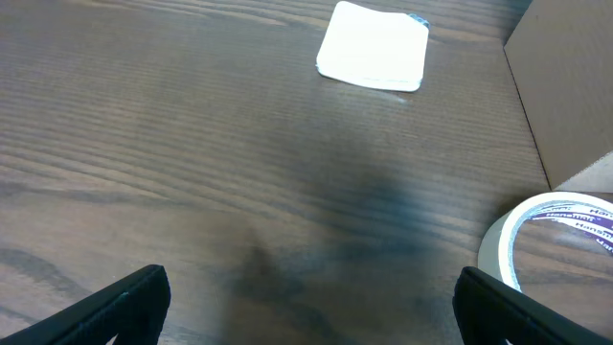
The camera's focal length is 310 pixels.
Estimate the distance between the fingertips and the white tape roll.
A: 4.6 cm
B: 8.8 cm
C: 16.8 cm
D: 32.1 cm
C
Operator question: is the box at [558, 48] on the right of the gripper?
A: Yes
B: No
A
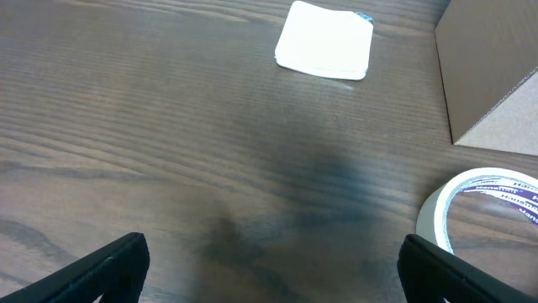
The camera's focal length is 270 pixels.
Estimate the distance between the fingertips and the white tape roll.
A: 16.8 cm
B: 8.8 cm
A
Operator question: is the box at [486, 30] on the right of the gripper?
A: No
B: Yes
B
